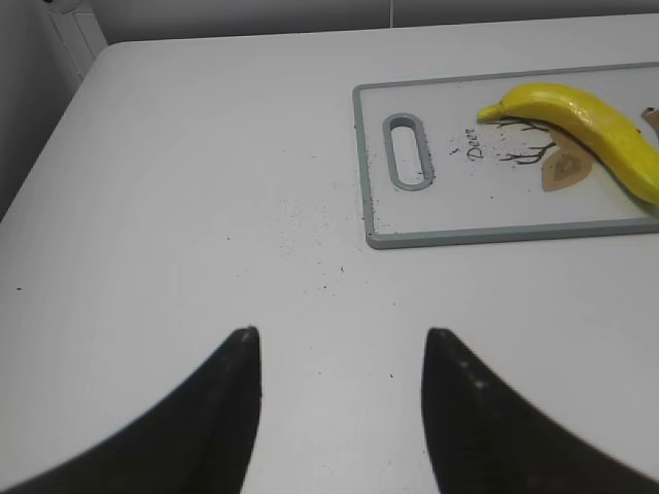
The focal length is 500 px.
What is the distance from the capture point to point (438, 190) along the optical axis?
0.455 m

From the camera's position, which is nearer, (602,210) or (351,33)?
(602,210)

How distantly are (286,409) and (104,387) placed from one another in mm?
131

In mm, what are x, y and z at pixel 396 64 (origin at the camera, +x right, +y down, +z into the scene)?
(76, -198, 599)

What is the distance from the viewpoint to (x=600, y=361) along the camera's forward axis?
13.67 inches

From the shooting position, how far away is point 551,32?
2.035ft

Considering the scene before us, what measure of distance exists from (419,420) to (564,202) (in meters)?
0.232

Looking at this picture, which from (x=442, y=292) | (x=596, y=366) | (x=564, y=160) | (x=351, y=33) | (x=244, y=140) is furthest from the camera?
(x=351, y=33)

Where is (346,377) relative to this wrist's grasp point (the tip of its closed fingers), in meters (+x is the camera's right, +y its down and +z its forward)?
(0.007, 0.069, 0.231)

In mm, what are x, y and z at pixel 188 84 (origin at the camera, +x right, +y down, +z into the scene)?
(-170, -174, 600)

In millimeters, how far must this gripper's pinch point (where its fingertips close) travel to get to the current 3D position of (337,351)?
251

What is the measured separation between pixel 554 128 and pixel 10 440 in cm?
51.9

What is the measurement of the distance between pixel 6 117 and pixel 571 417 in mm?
596

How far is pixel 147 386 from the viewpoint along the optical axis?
35.5cm

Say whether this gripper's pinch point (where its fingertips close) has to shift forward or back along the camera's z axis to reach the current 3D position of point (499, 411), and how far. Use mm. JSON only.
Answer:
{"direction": "back", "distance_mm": 32}

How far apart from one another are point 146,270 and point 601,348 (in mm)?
353

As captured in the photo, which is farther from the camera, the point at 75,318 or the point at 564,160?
the point at 564,160

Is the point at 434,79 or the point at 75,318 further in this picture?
the point at 434,79

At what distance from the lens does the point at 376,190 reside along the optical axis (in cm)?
46.1

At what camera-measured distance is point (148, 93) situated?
59.4 centimetres

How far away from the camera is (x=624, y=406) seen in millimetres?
327

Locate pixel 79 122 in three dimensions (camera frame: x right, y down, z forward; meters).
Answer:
(-0.280, -0.121, 0.564)

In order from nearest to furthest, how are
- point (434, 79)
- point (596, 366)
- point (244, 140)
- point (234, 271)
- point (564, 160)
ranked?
point (596, 366) < point (234, 271) < point (564, 160) < point (244, 140) < point (434, 79)

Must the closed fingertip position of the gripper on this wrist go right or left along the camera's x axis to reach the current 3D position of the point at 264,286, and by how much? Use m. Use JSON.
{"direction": "left", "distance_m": 0.057}

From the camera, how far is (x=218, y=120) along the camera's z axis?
1.809 ft

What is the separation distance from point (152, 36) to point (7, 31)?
190 millimetres

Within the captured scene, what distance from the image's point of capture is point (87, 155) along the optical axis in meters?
0.527
